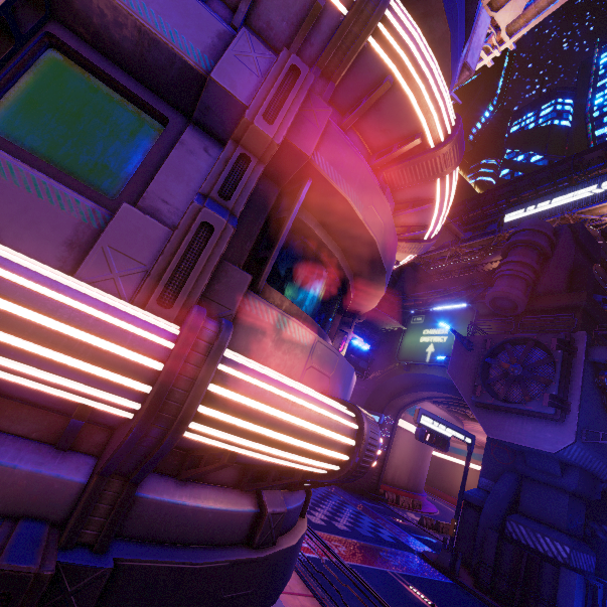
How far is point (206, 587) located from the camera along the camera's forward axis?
2.85m

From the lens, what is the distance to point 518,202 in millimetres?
48774

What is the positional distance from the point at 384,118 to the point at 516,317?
25571 millimetres

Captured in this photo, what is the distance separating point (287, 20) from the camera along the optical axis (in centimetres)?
391

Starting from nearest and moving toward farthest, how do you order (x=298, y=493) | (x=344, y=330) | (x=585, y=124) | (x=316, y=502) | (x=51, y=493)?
(x=51, y=493) → (x=298, y=493) → (x=344, y=330) → (x=316, y=502) → (x=585, y=124)

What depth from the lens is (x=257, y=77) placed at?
3321 millimetres

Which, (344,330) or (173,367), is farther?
(344,330)

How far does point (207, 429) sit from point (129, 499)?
35.1 inches

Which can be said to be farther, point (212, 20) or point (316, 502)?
point (316, 502)

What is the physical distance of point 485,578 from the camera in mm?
16113

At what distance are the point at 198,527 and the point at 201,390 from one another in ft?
5.72

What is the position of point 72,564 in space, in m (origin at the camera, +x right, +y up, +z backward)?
(-1.57, -1.78, -2.18)

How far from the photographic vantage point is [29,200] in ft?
7.92

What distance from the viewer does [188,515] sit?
9.80 ft

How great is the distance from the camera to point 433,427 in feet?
58.4

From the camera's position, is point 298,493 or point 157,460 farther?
point 298,493

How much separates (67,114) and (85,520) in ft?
11.9

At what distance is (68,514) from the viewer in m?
2.54

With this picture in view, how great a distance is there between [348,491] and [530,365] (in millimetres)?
21104

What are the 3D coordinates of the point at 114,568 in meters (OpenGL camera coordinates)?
(-1.42, -1.99, -2.40)

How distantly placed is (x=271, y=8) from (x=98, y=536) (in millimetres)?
5535

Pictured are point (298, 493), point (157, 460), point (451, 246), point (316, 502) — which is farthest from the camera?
point (451, 246)

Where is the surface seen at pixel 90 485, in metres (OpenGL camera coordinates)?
(-1.60, -1.37, -2.41)
